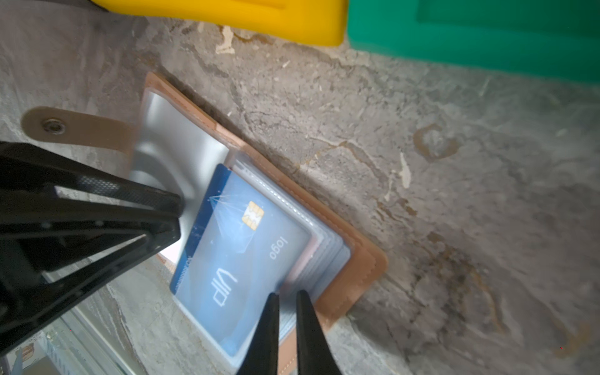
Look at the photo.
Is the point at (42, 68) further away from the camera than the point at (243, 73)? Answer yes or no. Yes.
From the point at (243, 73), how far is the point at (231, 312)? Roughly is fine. Going straight from the point at (243, 73) to the point at (231, 312) covers 113 mm.
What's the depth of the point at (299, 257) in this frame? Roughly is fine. The point at (299, 257) appears at a camera distance of 92 mm.
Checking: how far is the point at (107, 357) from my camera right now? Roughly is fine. From the lens, the point at (107, 357) is about 223 mm away.
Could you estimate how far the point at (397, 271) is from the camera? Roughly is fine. The z-distance from the camera to the point at (397, 271) is 90 mm.
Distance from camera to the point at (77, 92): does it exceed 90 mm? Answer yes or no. Yes.
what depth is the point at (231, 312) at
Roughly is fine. Looking through the camera, the point at (231, 312) is about 107 mm away.
